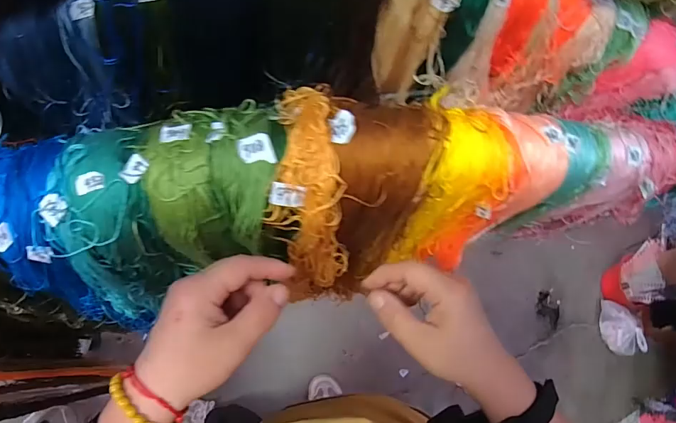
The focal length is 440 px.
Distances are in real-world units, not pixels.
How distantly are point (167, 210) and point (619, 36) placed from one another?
50.5cm

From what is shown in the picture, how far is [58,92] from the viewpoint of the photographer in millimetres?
359

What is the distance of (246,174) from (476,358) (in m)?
0.205

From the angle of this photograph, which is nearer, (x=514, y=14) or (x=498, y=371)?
(x=498, y=371)

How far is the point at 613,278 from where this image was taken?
1.378 metres

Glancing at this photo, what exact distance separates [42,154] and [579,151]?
43.6 centimetres

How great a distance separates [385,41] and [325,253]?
208mm

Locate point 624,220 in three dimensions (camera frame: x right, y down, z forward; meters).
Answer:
(0.332, -0.004, 0.431)

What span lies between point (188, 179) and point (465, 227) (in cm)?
25.0

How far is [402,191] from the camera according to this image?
32.8 centimetres

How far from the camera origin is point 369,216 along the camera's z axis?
362 millimetres

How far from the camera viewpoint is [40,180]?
27.4cm

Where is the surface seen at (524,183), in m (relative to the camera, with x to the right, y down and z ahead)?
(0.150, -0.027, 0.335)

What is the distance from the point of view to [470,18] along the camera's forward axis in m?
0.377

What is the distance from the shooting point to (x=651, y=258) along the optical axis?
4.373 ft

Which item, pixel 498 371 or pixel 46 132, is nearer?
pixel 498 371

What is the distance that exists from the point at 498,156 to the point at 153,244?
279 mm

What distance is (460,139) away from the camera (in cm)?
31.9

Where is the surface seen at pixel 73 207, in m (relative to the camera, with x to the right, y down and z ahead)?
(-0.192, -0.011, 0.280)

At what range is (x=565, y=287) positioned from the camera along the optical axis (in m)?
1.452
